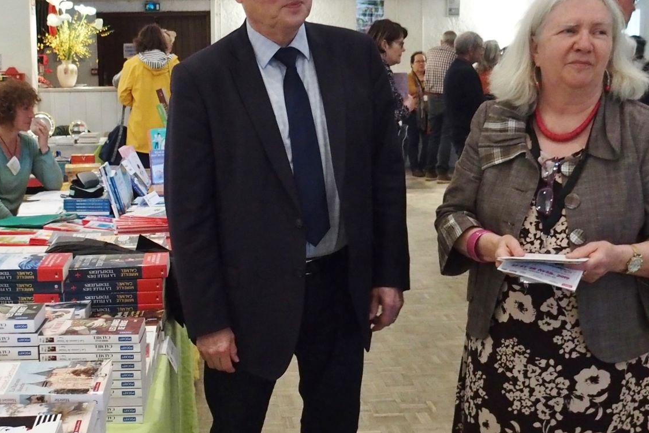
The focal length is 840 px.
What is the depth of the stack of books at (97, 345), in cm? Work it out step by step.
Edge pixels: (39, 351), (152, 351)
True size ≈ 23.0 cm
Size in the image = 152 − 39 = 113 px
Depth = focal length × true size ÷ size in the image = 840 × 23.0 ÷ 113 = 171.0 cm
